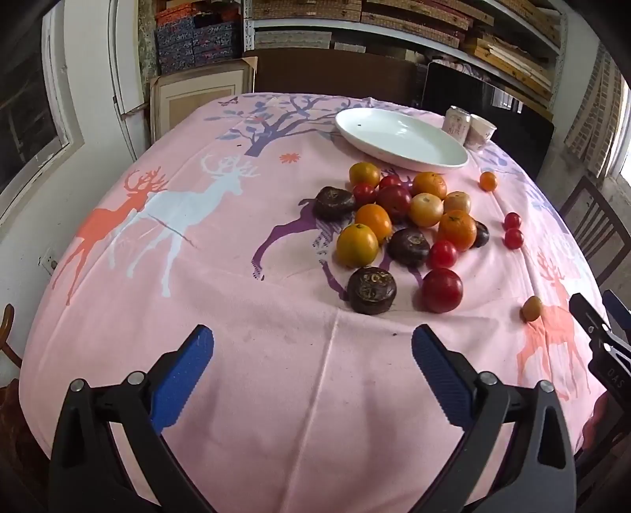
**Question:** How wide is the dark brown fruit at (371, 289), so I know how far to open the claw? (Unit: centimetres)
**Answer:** 4.0 centimetres

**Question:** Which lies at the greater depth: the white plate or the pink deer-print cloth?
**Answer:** the white plate

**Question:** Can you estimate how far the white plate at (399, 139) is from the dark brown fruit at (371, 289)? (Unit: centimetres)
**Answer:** 37.9 centimetres

